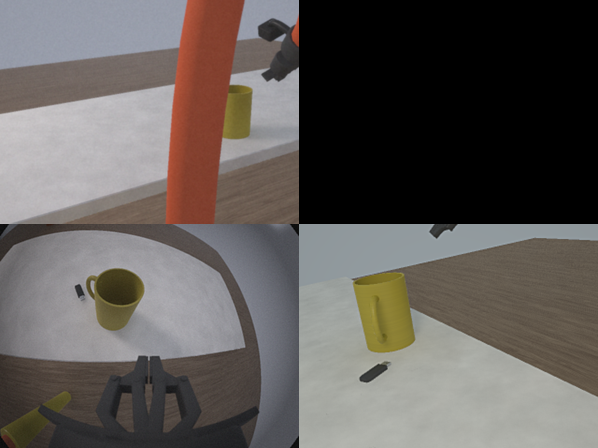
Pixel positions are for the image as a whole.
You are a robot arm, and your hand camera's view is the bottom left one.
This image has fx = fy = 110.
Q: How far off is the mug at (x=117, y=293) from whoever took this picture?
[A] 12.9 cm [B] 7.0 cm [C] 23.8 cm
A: [C]
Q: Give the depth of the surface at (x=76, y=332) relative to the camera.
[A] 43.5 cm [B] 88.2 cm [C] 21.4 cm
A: [C]
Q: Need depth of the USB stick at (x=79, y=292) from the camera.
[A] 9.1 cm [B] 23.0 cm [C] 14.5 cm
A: [B]
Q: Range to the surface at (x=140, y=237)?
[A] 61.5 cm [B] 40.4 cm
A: [B]
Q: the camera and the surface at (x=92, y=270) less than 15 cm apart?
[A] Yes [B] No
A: [B]
